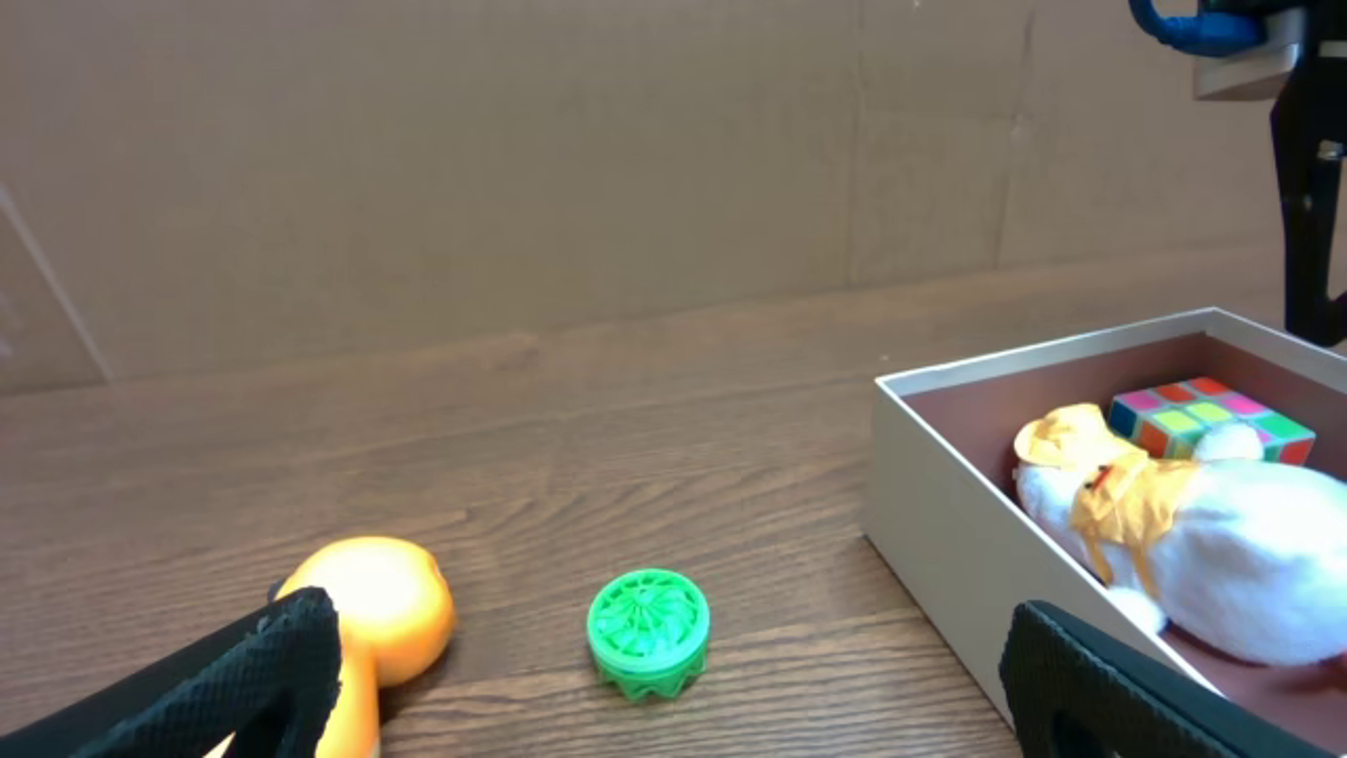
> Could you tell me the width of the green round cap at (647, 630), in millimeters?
roughly 50 millimeters
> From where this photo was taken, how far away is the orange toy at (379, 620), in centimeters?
roughly 26.2 centimeters
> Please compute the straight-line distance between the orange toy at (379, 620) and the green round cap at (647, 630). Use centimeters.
roughly 10.4 centimeters
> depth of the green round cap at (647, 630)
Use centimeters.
roughly 27.6 centimeters
